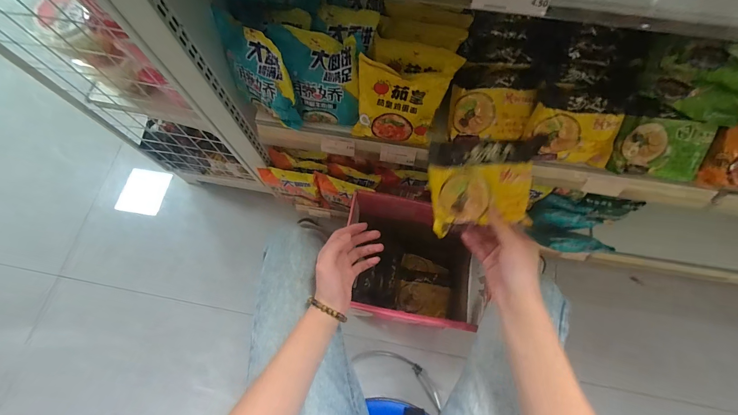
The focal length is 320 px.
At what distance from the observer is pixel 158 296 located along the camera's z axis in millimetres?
1084

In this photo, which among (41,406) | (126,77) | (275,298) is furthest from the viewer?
(41,406)

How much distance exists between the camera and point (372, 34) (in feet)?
1.679

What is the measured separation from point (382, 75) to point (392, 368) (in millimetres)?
785

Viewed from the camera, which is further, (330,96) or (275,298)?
(330,96)

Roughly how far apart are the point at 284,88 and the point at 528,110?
16.55 inches

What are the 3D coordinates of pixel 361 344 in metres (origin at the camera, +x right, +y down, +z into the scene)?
(-0.023, 0.405, 0.942)

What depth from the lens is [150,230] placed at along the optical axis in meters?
1.090

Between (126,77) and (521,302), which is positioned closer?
(521,302)

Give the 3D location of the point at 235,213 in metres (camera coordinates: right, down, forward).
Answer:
(-0.495, 0.023, 1.178)

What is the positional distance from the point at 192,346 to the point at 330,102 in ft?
3.364

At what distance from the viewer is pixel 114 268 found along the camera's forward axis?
101.8 cm

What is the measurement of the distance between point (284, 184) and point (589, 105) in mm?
677

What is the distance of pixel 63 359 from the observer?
0.991 metres

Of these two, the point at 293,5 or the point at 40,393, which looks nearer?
the point at 293,5

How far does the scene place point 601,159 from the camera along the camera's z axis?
584 mm

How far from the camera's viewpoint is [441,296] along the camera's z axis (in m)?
0.872

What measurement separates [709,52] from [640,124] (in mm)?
119

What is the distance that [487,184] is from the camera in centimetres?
44.8

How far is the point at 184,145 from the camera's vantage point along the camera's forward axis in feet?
2.778

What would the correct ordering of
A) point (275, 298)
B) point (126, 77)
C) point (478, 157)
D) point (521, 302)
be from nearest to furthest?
point (521, 302), point (478, 157), point (275, 298), point (126, 77)

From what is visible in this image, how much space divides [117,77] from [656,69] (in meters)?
0.948

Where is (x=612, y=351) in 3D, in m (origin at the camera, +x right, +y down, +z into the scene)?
(0.807, 0.477, 1.056)
